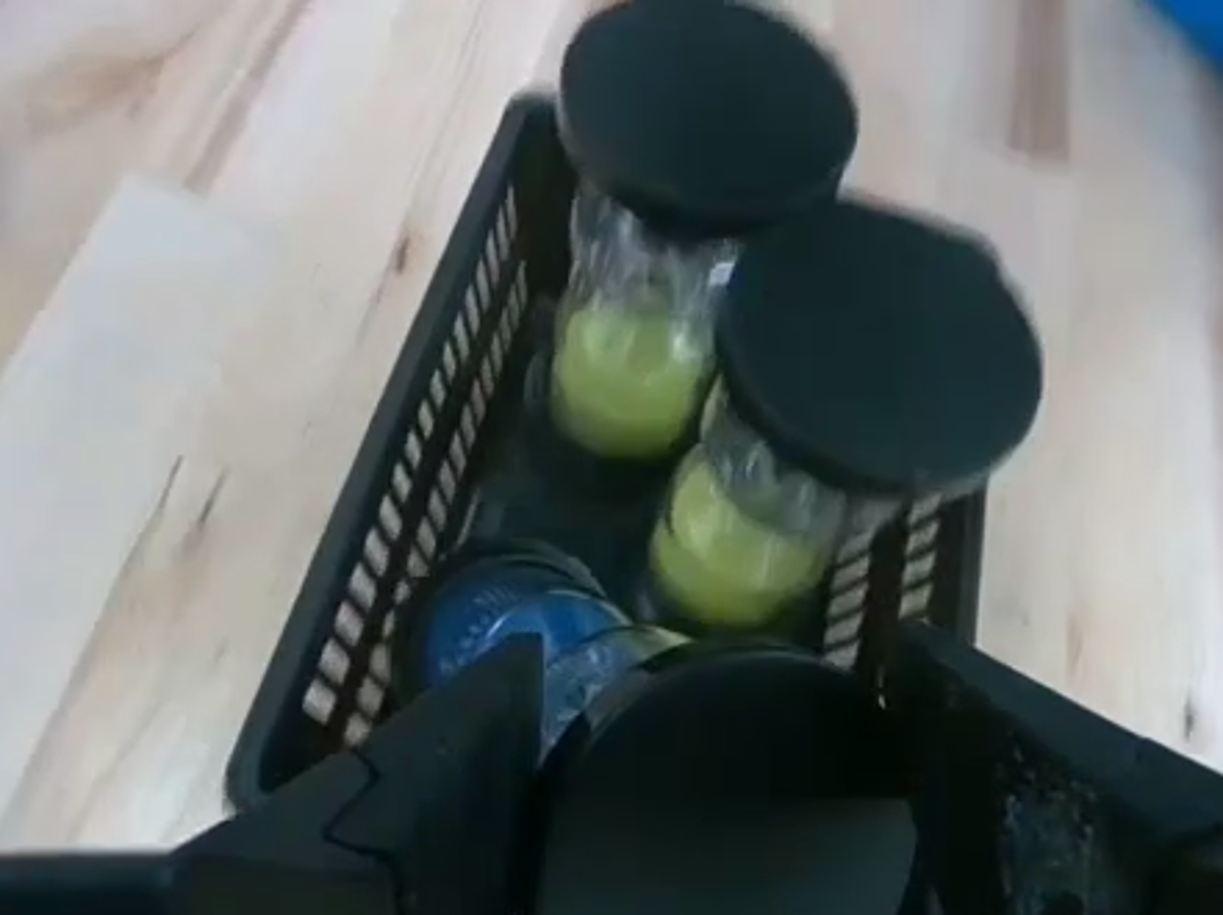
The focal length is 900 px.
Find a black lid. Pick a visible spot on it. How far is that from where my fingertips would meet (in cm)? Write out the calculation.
Where the fingertips would meet: at (724, 665), depth ≈ 11.0 cm
Black lid: at (705, 98), depth ≈ 13.5 cm
Ahead = object depth - fingertip depth = 13.5 - 11.0 = 2.5 cm
Right of the fingertips ≈ 0.0 cm
Down from the fingertips ≈ -8.1 cm
Total distance = √(ahead² + right² + down²) = √(2.5² + 0.0² + (-8.1)²) = 8.5 cm
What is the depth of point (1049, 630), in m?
0.227
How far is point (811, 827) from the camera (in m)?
0.095
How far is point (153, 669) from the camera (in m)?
0.184
